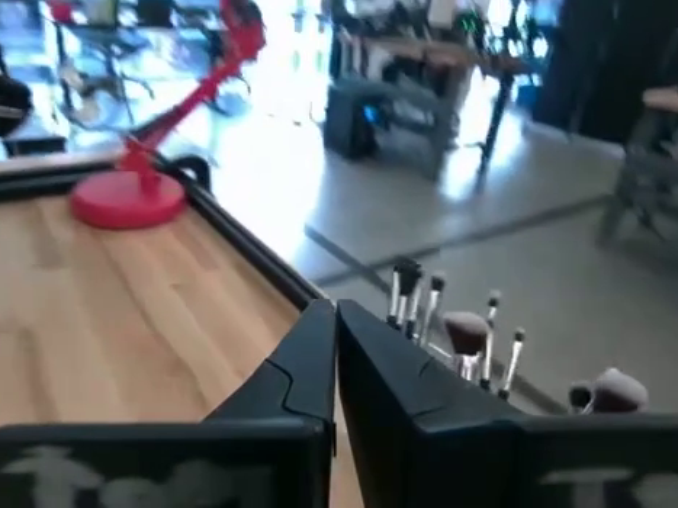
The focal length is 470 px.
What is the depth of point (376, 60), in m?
3.732
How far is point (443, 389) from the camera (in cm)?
6.5
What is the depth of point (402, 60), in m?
3.648
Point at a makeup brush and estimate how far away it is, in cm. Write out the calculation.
Location: (463, 324)
Endpoints: (454, 348), (487, 337)
Apparent span = √((487 - 454)² + (348 - 337)²) = 35 px
Real span ≈ 2.0 cm
Depth = focal length × real span / apparent span = 470 × 2.0 / 35 = 26.9 cm
